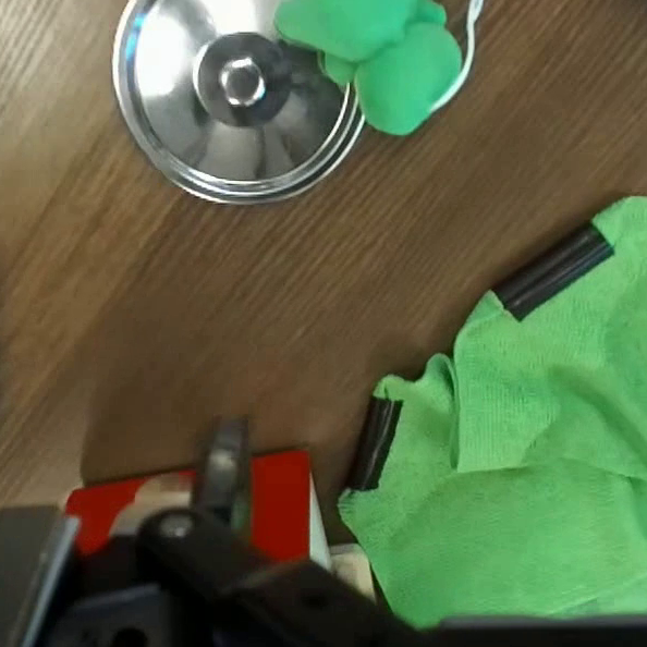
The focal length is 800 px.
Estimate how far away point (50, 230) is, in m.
0.34
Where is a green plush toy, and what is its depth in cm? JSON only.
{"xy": [362, 16], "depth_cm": 27.3}
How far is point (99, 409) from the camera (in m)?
0.37
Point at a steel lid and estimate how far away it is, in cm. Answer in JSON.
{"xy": [245, 125], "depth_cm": 31.8}
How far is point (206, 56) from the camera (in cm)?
30.7
